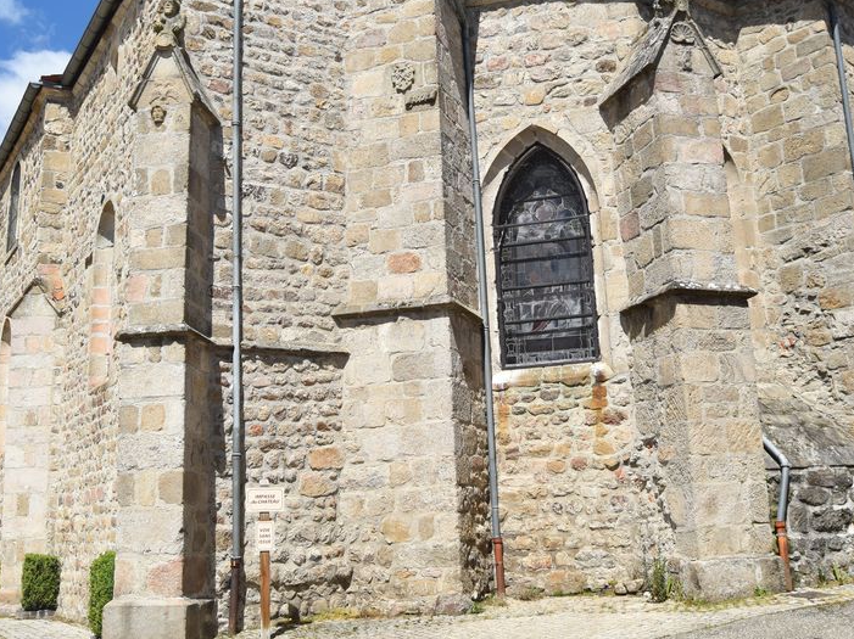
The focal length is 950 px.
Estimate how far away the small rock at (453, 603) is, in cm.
900.8
